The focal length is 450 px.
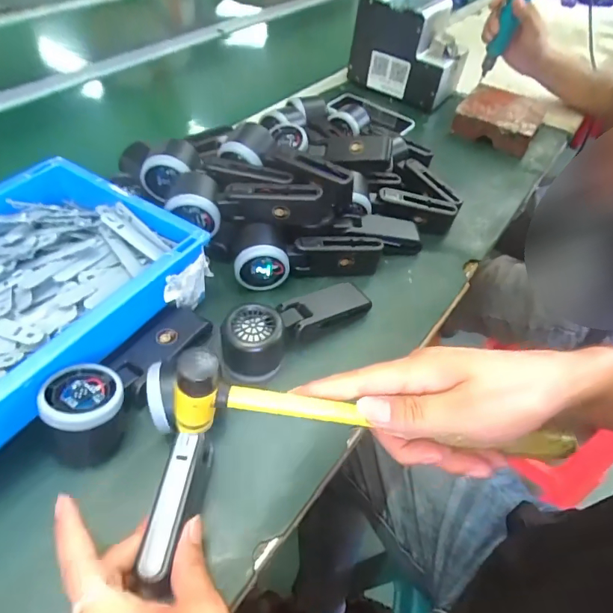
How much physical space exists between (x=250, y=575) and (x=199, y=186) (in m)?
0.380

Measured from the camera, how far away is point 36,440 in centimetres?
35.6

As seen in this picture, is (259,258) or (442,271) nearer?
(259,258)

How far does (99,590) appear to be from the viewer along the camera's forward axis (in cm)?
24.0

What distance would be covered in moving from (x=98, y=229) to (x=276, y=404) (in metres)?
0.292

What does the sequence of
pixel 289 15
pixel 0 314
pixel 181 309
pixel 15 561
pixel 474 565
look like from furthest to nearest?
1. pixel 289 15
2. pixel 474 565
3. pixel 181 309
4. pixel 0 314
5. pixel 15 561

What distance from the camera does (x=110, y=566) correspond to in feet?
0.884

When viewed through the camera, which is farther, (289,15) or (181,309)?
(289,15)

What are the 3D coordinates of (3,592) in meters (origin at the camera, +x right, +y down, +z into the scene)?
(-0.208, 0.196, 0.306)

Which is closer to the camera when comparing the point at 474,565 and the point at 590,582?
the point at 590,582

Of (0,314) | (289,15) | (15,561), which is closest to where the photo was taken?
(15,561)

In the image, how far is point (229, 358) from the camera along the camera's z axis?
411mm

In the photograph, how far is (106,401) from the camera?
338 millimetres

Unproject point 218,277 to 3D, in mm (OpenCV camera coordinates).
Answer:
(-102, -33, 518)

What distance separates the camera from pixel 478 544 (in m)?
0.504

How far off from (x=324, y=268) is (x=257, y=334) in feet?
0.492

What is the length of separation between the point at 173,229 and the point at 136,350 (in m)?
0.121

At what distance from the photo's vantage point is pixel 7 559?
0.318 metres

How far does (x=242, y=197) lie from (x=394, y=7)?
64.2 cm

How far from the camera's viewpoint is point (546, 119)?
2.666 ft

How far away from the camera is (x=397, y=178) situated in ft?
2.016

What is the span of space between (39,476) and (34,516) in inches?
1.12

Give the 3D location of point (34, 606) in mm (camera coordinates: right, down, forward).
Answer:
(-184, 203, 301)
